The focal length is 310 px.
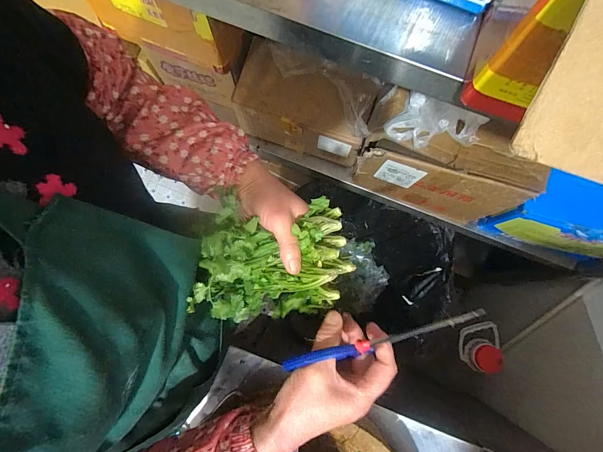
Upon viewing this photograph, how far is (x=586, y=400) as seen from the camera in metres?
0.70

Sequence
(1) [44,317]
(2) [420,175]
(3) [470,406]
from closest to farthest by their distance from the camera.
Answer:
(1) [44,317], (2) [420,175], (3) [470,406]

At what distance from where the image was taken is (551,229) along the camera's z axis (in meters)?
0.62

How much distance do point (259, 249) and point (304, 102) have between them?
41.4cm

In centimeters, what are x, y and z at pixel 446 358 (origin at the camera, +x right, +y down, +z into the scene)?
(49.6, 45.6, 107.0)

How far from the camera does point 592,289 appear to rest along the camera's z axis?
2.477 ft

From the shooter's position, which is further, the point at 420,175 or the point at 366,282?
the point at 366,282

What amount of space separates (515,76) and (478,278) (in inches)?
37.66

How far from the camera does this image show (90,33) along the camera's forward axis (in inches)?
11.98

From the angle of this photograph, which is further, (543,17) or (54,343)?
(543,17)

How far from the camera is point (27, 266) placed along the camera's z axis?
0.18 meters

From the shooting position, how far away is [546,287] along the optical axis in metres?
0.93

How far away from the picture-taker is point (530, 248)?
75.4 centimetres

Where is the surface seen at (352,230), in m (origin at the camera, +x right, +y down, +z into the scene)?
(0.185, 0.018, 1.140)

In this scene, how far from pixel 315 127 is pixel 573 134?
0.50 meters

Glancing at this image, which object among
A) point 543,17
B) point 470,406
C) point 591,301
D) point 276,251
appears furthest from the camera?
point 470,406

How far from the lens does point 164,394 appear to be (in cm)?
38.0

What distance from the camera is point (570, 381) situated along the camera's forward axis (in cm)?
74.6

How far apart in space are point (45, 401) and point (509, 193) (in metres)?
0.67

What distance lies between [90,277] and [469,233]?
0.81 meters

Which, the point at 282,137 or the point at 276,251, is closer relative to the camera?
the point at 276,251

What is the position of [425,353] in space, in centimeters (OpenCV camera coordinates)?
(45.0, 46.4, 113.4)

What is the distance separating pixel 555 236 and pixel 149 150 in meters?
0.76
